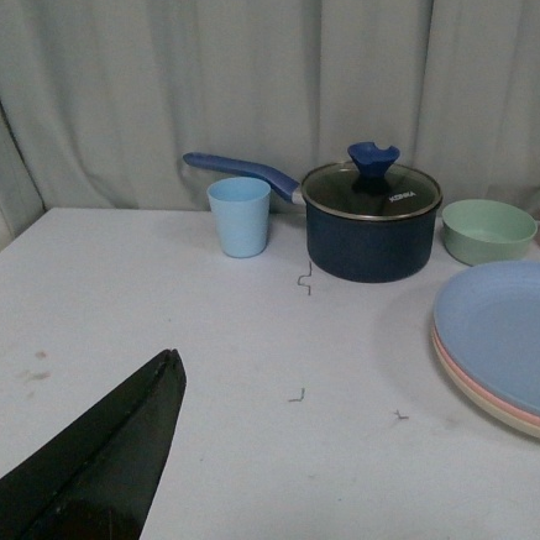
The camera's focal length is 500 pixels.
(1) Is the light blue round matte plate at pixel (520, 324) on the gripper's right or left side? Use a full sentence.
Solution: In this image, the light blue round matte plate at pixel (520, 324) sits on the gripper's right.
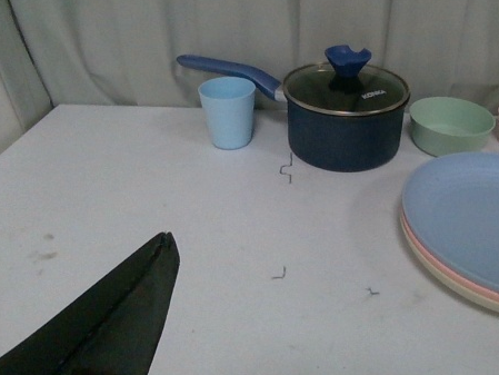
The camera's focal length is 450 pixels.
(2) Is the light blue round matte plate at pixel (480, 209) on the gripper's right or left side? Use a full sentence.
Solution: In this image, the light blue round matte plate at pixel (480, 209) sits on the gripper's right.
